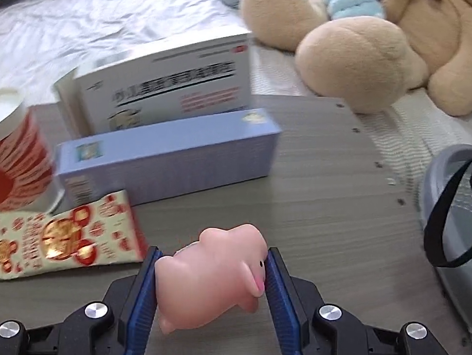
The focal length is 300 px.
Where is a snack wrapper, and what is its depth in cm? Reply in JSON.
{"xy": [11, 244], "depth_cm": 15.8}
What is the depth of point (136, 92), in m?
0.19
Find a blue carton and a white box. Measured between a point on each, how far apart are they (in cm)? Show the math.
Blue carton: pixel (163, 160), depth ≈ 18.4 cm
White box: pixel (190, 74), depth ≈ 19.6 cm
Offset in the image plane ≈ 6.2 cm
Depth offset = 19.6 − 18.4 = 1.2 cm
Total distance = √(offset in the image plane² + depth offset²) = √(6.2² + 1.2²) = 6.3 cm
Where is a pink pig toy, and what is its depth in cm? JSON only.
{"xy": [217, 272], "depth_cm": 9.5}
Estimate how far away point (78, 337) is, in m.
0.06
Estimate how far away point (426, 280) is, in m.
0.17
